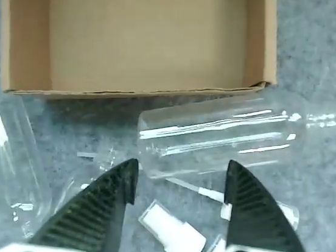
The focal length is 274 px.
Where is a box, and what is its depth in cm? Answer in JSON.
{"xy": [143, 25], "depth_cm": 19.4}
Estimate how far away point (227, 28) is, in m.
0.183
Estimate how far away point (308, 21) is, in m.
0.176
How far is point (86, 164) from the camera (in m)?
0.200
